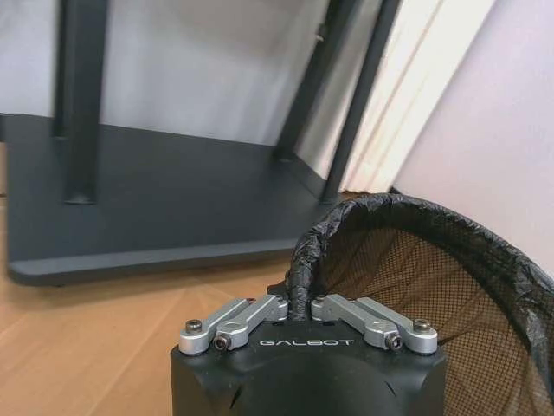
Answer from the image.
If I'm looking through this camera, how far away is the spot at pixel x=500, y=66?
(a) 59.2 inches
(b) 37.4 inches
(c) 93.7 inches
b
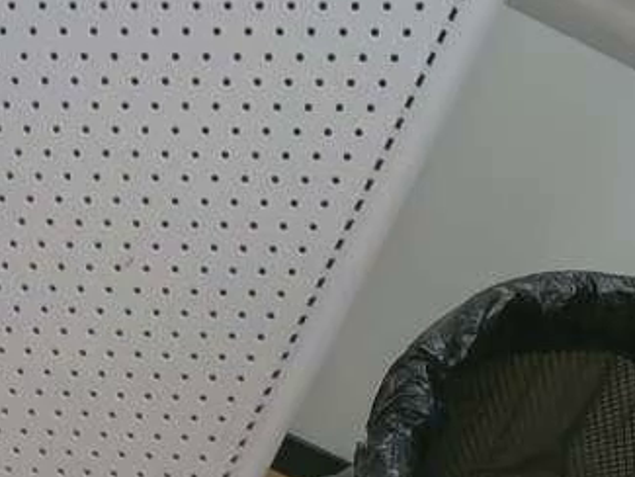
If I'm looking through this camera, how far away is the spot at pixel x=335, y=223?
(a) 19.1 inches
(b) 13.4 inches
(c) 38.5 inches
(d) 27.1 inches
a
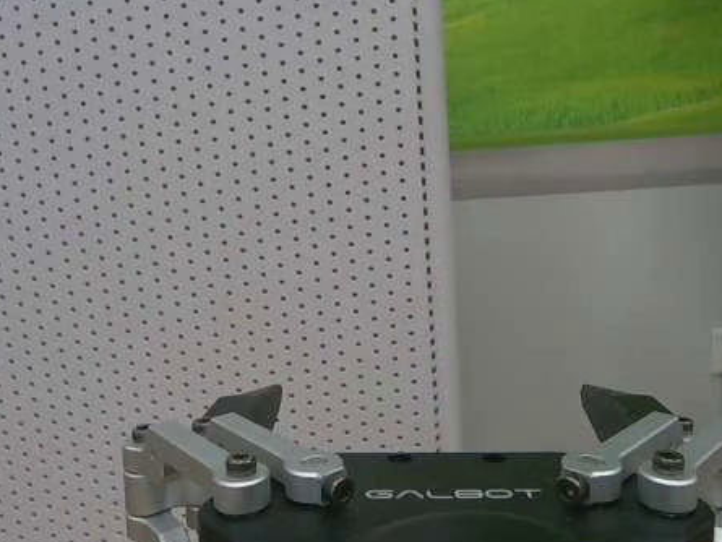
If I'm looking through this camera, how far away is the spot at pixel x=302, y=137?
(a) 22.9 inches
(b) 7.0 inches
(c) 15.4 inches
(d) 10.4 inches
a
